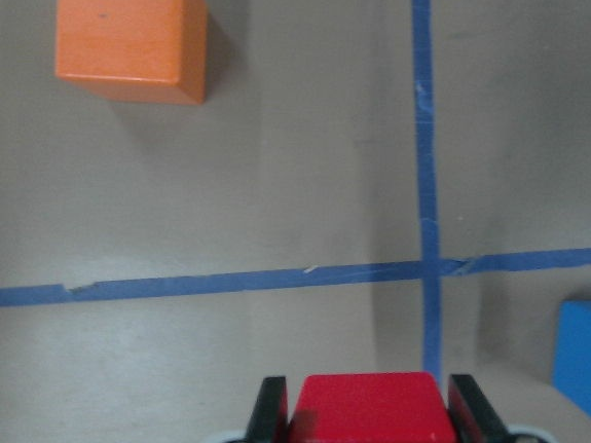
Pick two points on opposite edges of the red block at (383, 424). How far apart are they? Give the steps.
Physical size ~ 4.8 cm
Endpoints: (291, 424), (450, 424)
Size in the image = 450 - 291 = 159 px
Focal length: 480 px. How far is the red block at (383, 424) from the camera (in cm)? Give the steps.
Distance from the camera = focal length * physical size / size in the image = 480 * 4.8 / 159 = 14.5 cm
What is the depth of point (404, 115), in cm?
24.8
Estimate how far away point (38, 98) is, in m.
0.237
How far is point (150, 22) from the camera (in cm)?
19.1
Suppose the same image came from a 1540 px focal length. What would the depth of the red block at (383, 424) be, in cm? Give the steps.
Distance from the camera = focal length * physical size / size in the image = 1540 * 4.8 / 159 = 46.5 cm
